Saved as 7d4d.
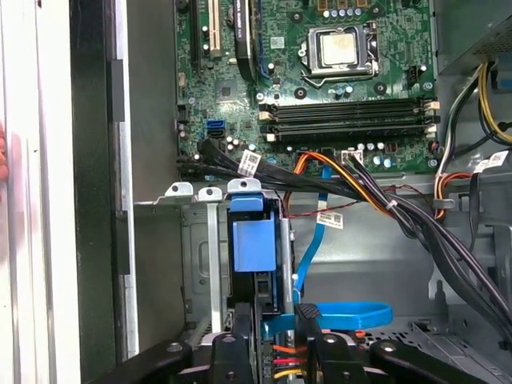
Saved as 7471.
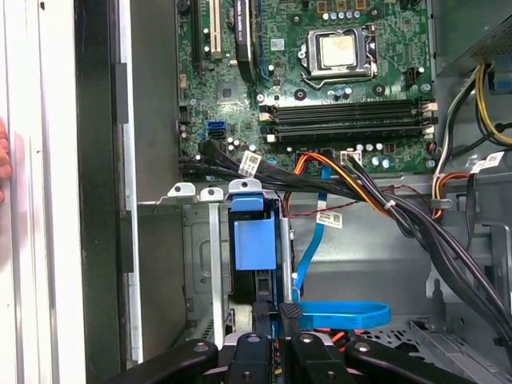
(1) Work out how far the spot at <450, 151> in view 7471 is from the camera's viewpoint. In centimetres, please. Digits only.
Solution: 29.2
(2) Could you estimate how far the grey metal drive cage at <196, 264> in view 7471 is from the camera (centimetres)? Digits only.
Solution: 32.5
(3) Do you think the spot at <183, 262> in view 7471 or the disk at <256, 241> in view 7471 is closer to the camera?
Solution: disk at <256, 241> in view 7471
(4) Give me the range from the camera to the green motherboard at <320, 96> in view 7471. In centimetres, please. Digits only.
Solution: 30.7
